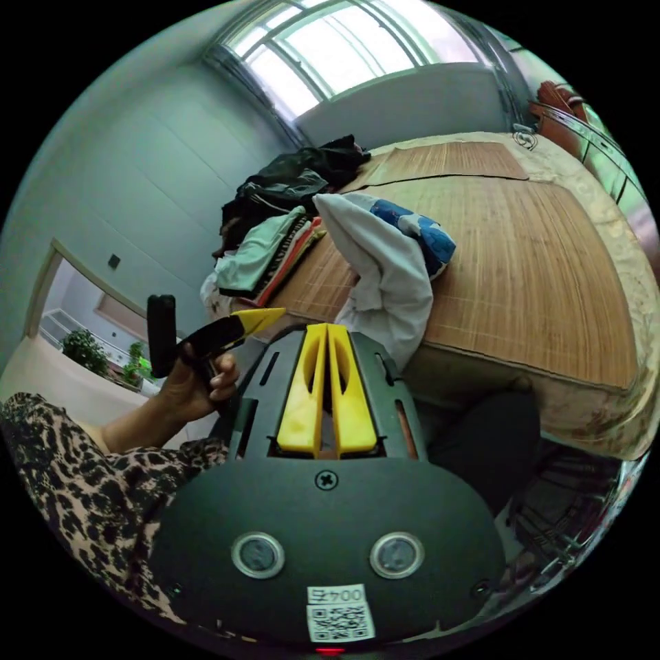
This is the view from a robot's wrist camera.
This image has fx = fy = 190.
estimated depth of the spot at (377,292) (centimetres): 37.9
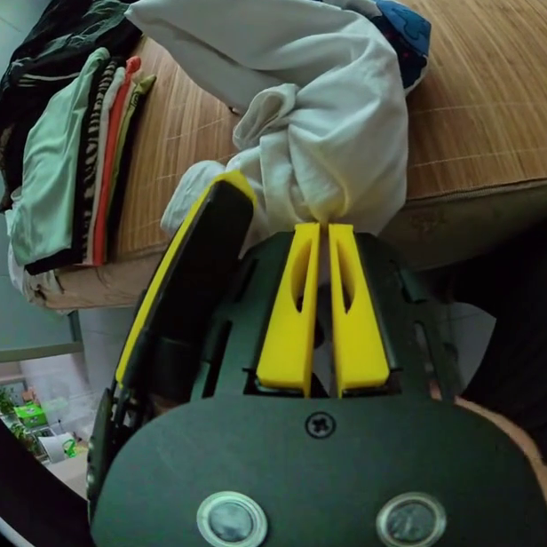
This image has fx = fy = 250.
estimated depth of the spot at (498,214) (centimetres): 19.6
